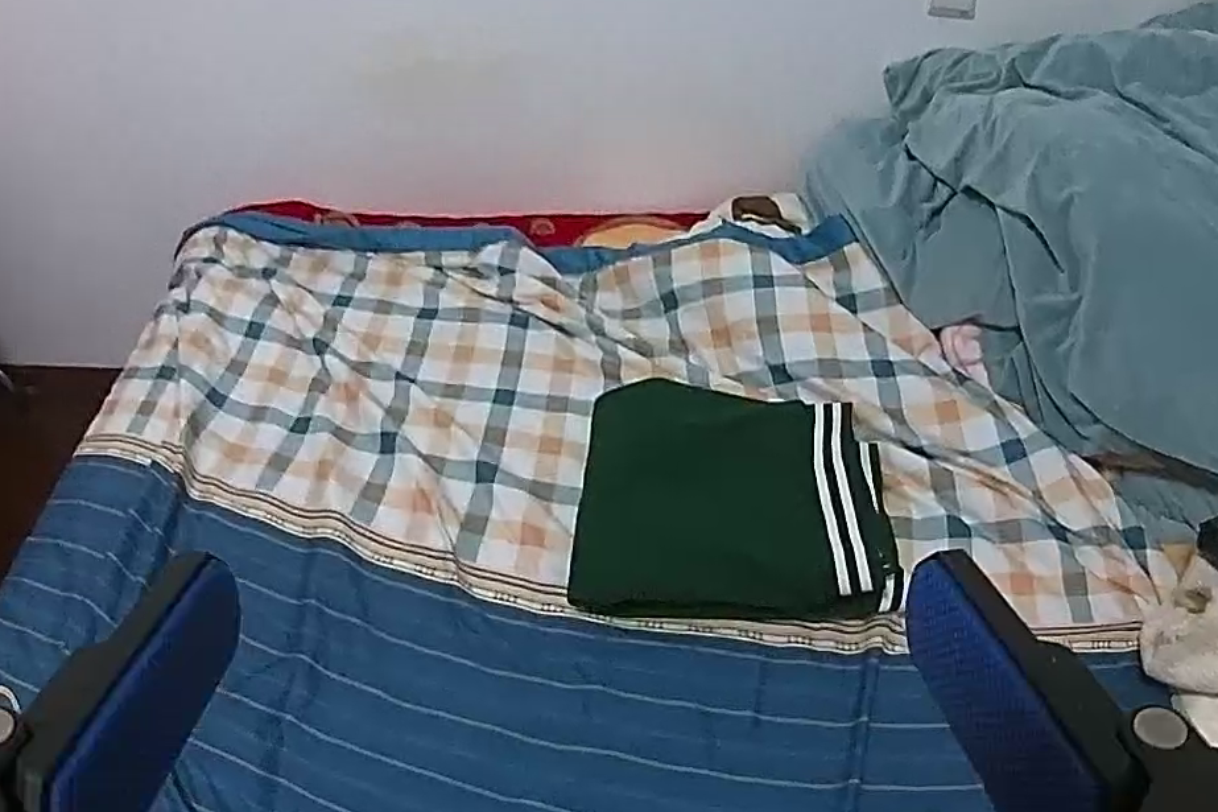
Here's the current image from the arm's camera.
> Find any bed sheet. Give the pixel, then the depth in metres.
(364, 371), 1.041 m
> Do you know how wide the dark green garment is?
That'd be about 0.321 m.
